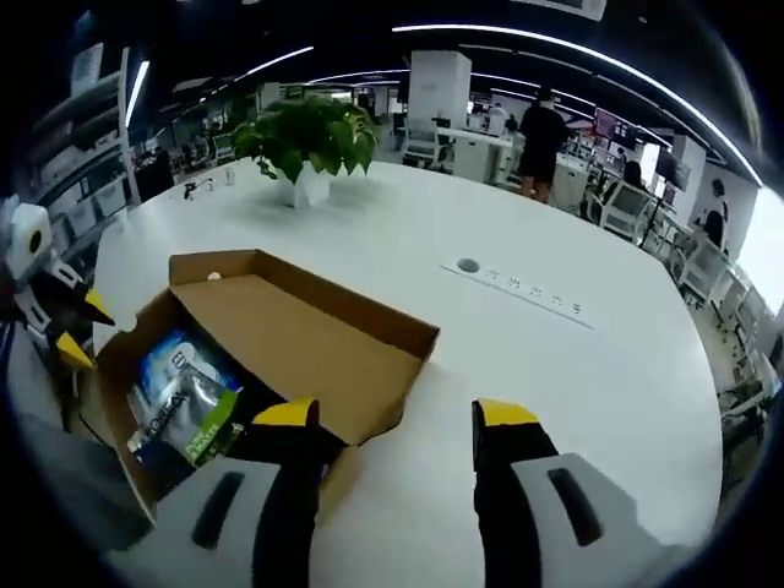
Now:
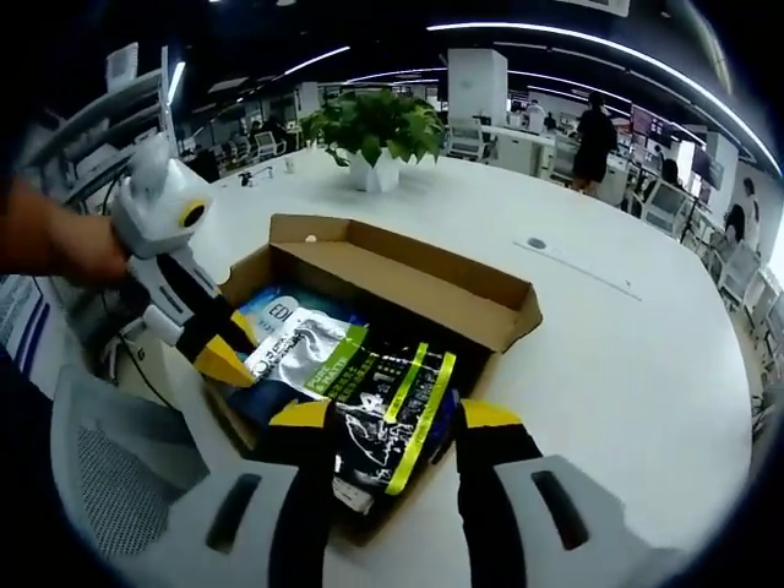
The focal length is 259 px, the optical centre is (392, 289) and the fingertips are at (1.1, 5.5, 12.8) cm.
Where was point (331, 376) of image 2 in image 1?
[203, 444]
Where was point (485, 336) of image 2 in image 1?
[349, 417]
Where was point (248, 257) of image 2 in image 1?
[152, 302]
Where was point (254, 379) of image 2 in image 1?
[147, 438]
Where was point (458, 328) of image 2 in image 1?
[328, 403]
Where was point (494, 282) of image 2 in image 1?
[397, 328]
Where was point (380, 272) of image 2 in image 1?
[276, 317]
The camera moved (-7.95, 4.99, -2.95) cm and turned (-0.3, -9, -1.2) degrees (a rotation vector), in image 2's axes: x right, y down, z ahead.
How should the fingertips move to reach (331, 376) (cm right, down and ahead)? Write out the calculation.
Same point in image 1: (203, 444)
Lens distortion: too large to triangulate
Depth ≈ 18.3 cm
Right of the camera ≈ -4.6 cm
Down from the camera ≈ 6.6 cm
Offset = (right, down, depth) − fingertips = (-4.6, 6.6, 18.3) − (1.1, 5.5, 12.8) = (-5.7, 1.1, 5.5) cm
If I closed now, would that point be between the fingertips? no
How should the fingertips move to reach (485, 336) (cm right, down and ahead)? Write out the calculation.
Same point in image 1: (349, 417)
Lens distortion: too large to triangulate
Depth ≈ 19.0 cm
Right of the camera ≈ 7.2 cm
Down from the camera ≈ 3.7 cm
Offset = (right, down, depth) − fingertips = (7.2, 3.7, 19.0) − (1.1, 5.5, 12.8) = (6.1, -1.8, 6.2) cm
If I closed now, would that point be between the fingertips? no
